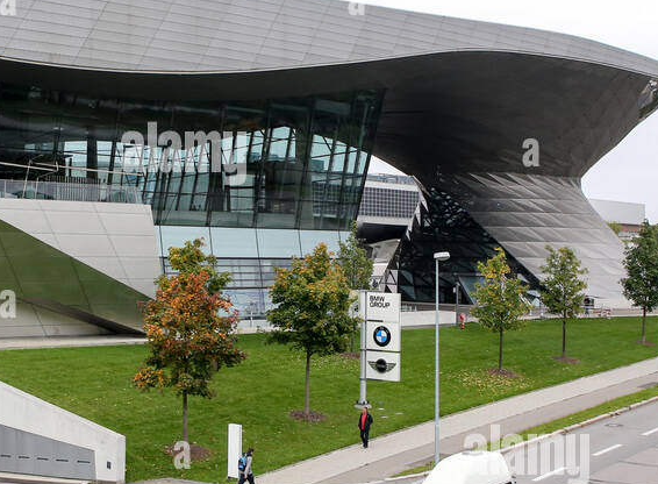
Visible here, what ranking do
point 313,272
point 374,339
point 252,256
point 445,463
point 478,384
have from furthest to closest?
point 252,256
point 478,384
point 313,272
point 374,339
point 445,463

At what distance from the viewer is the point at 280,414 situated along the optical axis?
1229 inches

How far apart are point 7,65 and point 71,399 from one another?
1663 centimetres

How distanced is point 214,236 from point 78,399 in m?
19.8

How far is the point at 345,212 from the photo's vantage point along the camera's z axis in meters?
55.5

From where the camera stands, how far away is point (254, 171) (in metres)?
50.4

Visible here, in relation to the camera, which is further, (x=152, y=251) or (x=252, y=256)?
(x=252, y=256)

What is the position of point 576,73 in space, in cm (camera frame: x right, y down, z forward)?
(1398, -971, 5698)

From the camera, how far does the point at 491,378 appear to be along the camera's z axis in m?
39.2

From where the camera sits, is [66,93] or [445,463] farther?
[66,93]

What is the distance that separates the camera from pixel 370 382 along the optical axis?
36.3 m

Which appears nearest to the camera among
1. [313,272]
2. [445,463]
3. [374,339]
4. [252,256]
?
[445,463]

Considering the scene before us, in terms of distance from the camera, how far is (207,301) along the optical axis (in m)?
26.3

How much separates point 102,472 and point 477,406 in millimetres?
15074

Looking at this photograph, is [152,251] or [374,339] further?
[152,251]

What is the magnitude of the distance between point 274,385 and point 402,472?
32.3ft

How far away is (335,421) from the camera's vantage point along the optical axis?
3119 centimetres

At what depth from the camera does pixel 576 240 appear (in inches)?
2724

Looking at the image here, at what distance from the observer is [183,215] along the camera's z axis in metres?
47.1

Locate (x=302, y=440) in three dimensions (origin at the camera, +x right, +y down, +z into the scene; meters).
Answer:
(-0.84, 5.93, 28.82)

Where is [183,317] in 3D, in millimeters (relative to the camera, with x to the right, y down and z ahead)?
(-4031, 2075, 25919)

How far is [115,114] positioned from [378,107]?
1674cm

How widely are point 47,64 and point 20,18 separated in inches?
85.6
